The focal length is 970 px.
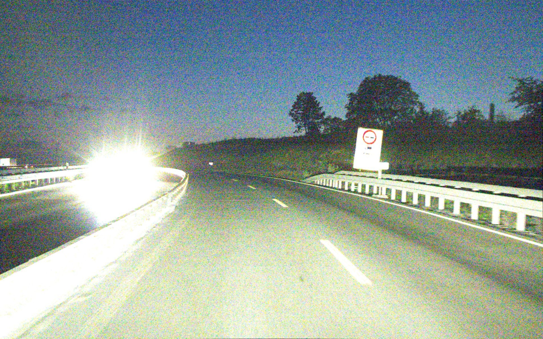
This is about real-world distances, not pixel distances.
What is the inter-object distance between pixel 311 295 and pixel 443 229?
10539mm

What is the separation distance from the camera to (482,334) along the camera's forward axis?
850cm

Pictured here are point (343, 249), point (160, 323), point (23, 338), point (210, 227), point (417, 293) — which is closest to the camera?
point (23, 338)

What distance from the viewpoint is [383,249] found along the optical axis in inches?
642

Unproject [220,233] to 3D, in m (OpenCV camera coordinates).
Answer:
(-0.98, 1.34, 19.40)

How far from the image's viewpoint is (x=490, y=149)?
56.4 meters

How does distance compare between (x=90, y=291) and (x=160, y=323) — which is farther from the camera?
(x=90, y=291)

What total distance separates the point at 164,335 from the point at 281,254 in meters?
7.07

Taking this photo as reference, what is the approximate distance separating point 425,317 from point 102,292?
376 centimetres

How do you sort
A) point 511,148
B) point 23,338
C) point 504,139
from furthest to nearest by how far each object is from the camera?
point 504,139
point 511,148
point 23,338

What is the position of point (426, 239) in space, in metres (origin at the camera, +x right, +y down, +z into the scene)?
(2.96, 1.39, 18.34)

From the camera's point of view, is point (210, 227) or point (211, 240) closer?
point (211, 240)

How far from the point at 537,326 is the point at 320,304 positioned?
2.26m

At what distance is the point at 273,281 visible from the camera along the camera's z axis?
39.0ft

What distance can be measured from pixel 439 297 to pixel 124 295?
11.5ft

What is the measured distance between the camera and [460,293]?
11046mm

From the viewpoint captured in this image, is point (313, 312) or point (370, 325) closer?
point (370, 325)

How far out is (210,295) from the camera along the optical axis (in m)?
10.7

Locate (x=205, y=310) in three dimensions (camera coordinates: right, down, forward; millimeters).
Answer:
(-642, 1430, 9650)

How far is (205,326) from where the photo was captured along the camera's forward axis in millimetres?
8762

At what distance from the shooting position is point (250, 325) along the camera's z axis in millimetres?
8814

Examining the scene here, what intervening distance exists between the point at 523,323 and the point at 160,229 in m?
12.0

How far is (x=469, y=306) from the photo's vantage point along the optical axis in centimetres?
1004
